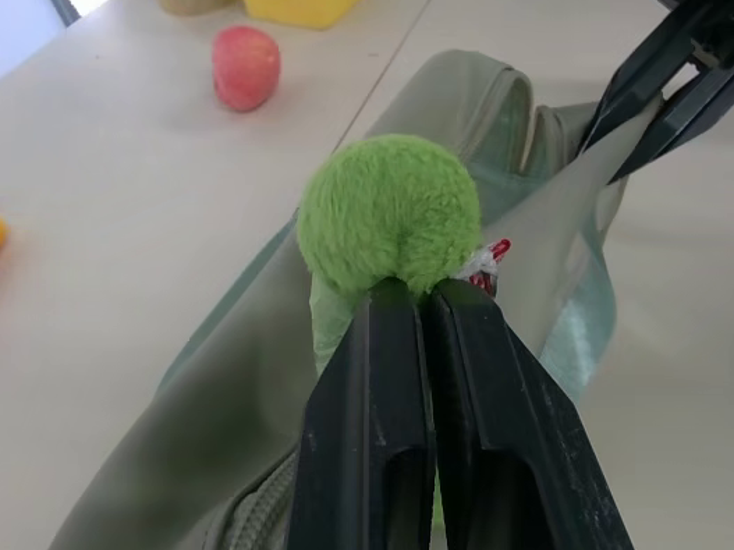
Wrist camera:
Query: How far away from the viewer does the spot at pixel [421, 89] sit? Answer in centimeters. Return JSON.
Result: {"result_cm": 19.5}
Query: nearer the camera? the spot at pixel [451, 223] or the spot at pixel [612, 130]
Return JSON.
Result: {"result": "spot at pixel [451, 223]"}
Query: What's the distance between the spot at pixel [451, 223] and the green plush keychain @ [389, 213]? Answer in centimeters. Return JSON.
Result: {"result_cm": 1.1}
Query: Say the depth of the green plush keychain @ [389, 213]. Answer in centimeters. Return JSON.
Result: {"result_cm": 9.4}
